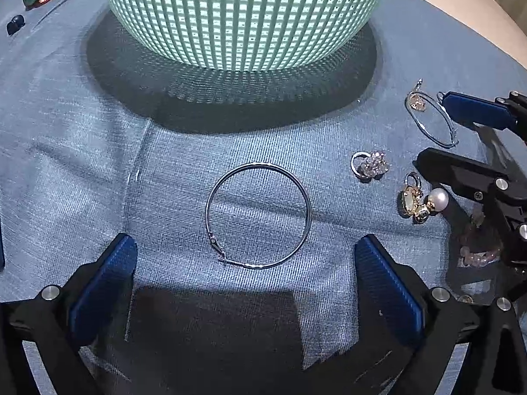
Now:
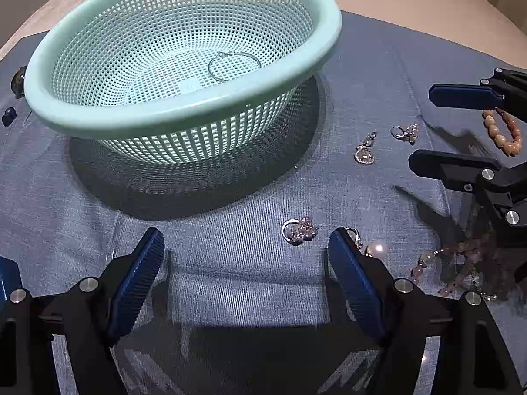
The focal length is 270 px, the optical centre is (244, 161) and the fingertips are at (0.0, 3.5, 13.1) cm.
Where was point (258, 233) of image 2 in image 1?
[325, 162]
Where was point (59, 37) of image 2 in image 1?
out of view
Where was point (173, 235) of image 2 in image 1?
[222, 154]
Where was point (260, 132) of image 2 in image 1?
[325, 54]
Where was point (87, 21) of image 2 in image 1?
out of view
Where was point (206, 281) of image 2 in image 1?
[261, 215]
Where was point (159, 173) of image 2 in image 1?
[206, 80]
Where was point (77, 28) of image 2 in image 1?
out of view
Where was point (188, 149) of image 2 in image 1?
[249, 44]
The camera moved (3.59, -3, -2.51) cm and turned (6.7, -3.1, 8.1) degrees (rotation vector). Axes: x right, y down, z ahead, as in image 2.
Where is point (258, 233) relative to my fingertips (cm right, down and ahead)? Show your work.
In image 1: (325, 162)
Lens distortion: small
With the camera's turn undone = (325, 162) rotated by (-6.7, 3.1, -8.1) degrees = (343, 181)
Shift in x = 343 − 258 = 85 px
Pixels from centre = 343 − 244 = 99 px
Depth = (focal length × move right − pixels from centre × move ahead) / shift = (270 × 3.59 − 99 × (-2.51)) / 85 = (969.3 − (-248.49)) / 85 = 1217.79 / 85 = 14.3 cm
Right of the camera = (x − centre x) × depth / focal length = (258 − 244) × 14.3 / 270 = 0.7 cm
Down from the camera = (y − centre y) × depth / focal length = (233 − 161) × 14.3 / 270 = 3.8 cm
Offset = (right, down, depth) − fingertips = (0.7, 3.8, 14.3) − (0.0, 3.5, 13.1) = (0.7, 0.3, 1.2) cm
Between the fingers? maybe
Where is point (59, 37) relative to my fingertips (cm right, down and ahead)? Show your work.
In image 1: out of view, so can't triangulate
Depth ≈ 15.0 cm
Right of the camera ≈ -13.8 cm
Down from the camera ≈ -9.3 cm
Offset = (right, down, depth) − fingertips = (-13.8, -9.3, 15.0) − (0.0, 3.5, 13.1) = (-13.8, -12.8, 1.9) cm
Between the fingers? no
